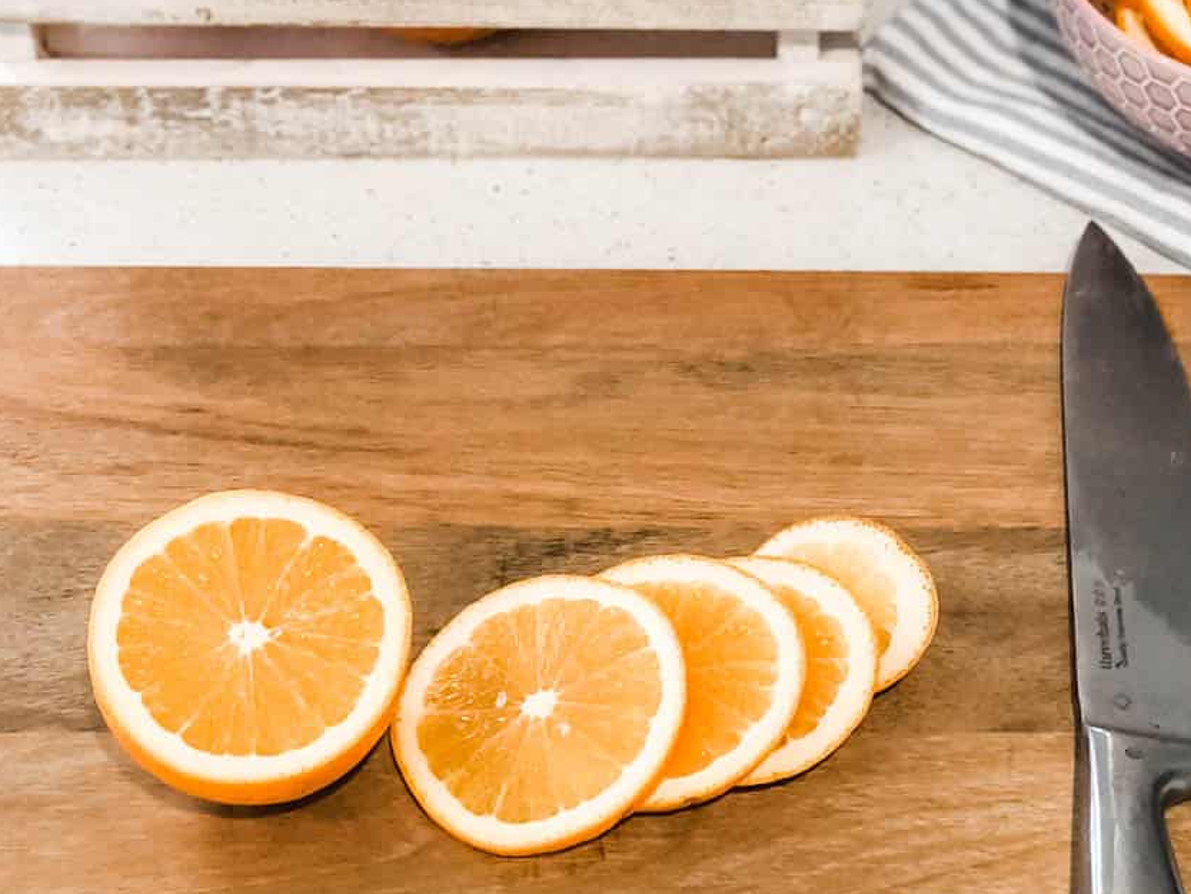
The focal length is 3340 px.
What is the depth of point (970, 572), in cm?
86.2
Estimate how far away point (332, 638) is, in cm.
79.2
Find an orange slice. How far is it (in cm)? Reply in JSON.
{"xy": [248, 645], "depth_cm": 79.0}
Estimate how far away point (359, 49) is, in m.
1.008
